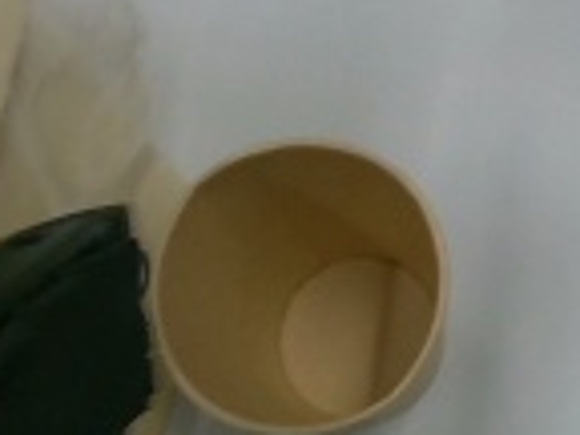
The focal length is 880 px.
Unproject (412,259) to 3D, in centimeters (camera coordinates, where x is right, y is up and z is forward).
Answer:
(3.8, -1.3, 26.9)

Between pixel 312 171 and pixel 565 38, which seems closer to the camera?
pixel 312 171

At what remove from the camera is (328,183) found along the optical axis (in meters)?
0.240

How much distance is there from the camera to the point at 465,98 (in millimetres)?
303

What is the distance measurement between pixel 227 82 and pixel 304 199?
94 millimetres

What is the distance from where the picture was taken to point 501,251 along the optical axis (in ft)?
0.928

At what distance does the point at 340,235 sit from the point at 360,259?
0.89 inches

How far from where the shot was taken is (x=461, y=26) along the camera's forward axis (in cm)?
31.2

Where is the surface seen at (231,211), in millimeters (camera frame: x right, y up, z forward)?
(-14, 2, 242)

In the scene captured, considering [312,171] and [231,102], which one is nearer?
[312,171]

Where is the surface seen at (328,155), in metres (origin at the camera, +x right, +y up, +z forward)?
(0.010, 0.016, 0.225)

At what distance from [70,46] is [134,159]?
0.148 feet

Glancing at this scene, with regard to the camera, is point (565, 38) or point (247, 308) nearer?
point (247, 308)

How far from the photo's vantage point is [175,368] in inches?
8.47

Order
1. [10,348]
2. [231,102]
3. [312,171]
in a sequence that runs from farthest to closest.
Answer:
[231,102] → [312,171] → [10,348]

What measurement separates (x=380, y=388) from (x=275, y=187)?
0.263ft

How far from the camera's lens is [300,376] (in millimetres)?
288

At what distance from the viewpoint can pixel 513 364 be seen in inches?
10.67

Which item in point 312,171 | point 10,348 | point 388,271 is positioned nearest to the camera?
point 10,348

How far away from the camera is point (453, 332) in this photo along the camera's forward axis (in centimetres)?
28.0

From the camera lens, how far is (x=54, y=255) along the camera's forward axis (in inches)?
3.40

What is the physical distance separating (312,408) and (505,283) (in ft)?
0.240

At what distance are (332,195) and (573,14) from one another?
0.124m
